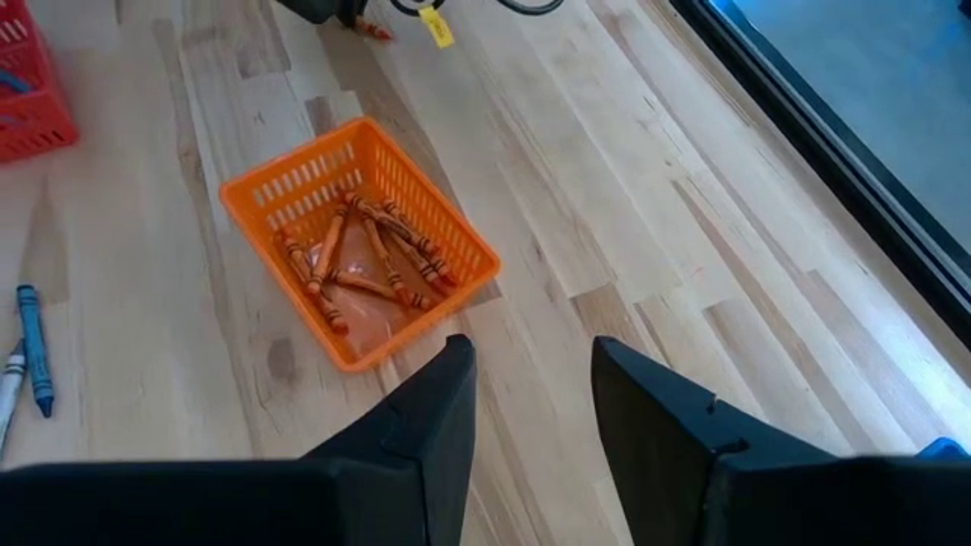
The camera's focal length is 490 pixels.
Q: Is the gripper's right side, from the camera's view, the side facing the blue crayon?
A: no
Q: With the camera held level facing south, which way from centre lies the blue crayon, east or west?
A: east
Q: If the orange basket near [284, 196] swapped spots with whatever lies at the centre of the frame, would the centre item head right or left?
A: left
